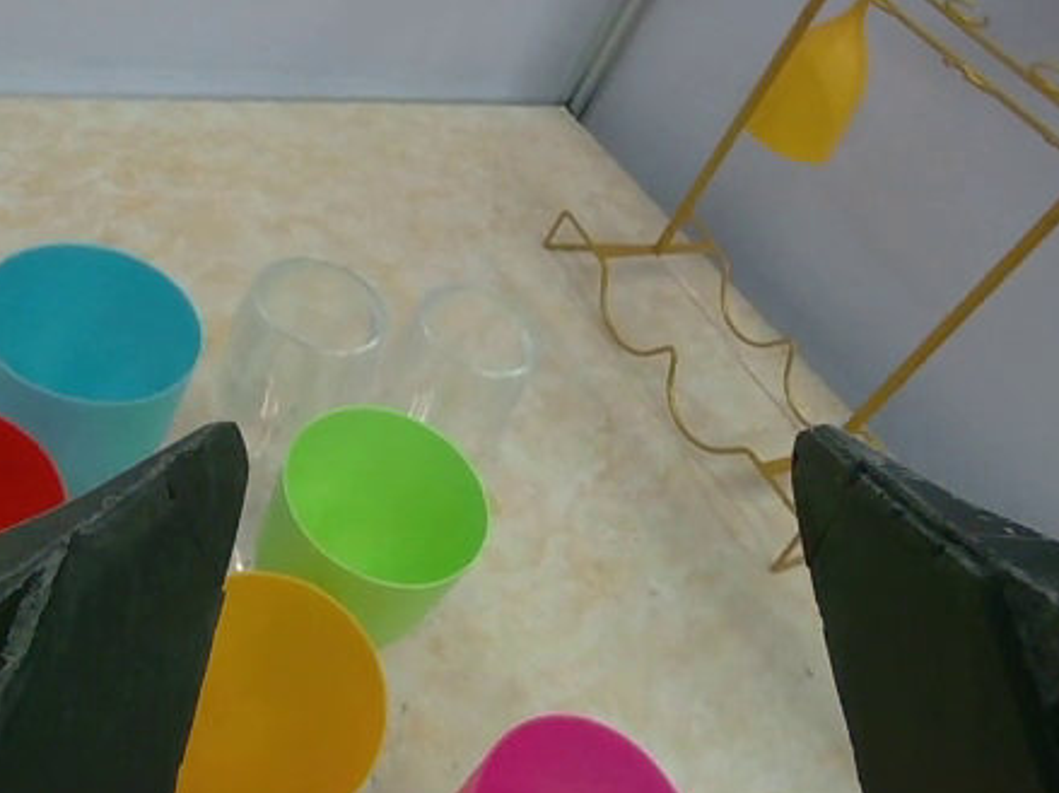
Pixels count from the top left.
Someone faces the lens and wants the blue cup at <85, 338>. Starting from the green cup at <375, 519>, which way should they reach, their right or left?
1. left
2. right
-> 2. right
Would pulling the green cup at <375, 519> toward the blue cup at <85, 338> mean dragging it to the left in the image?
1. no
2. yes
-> 2. yes
